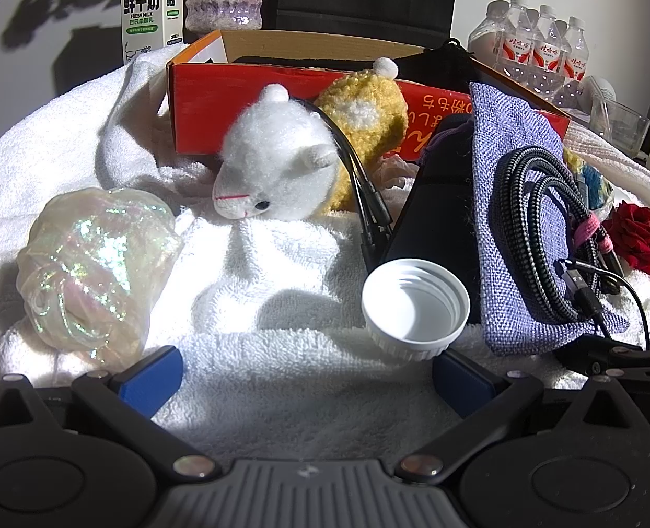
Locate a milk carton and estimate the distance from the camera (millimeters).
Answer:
(152, 6), 402 millimeters

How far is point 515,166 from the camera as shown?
6.42 inches

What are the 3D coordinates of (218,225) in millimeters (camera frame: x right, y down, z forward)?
(-51, -18, 181)

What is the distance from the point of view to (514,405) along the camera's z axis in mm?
80

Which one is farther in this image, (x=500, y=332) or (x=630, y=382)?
(x=500, y=332)

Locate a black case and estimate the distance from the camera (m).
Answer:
(444, 210), 0.182 m

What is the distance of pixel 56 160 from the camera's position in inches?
10.04

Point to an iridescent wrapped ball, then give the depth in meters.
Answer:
(97, 272), 0.108 meters

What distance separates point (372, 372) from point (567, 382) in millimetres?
91

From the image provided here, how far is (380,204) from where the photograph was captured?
0.615 feet

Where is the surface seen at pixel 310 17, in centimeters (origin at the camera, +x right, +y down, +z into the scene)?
(-1.8, -34.5, 46.9)

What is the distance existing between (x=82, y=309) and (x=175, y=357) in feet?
0.140

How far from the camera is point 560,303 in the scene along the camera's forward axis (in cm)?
14.4

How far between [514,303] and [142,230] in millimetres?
142

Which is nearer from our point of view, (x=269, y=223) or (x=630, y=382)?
(x=630, y=382)

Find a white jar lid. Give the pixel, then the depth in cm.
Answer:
(416, 306), 14.6 cm

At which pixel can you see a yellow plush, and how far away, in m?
(366, 113), 0.203 m

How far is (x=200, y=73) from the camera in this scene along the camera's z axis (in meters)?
0.225

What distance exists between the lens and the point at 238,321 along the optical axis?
164 millimetres

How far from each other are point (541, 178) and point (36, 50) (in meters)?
0.903

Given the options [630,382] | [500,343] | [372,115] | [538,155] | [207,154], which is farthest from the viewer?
[207,154]

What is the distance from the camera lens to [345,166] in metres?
0.188

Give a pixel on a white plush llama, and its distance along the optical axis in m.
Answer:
[282, 163], 0.154 m
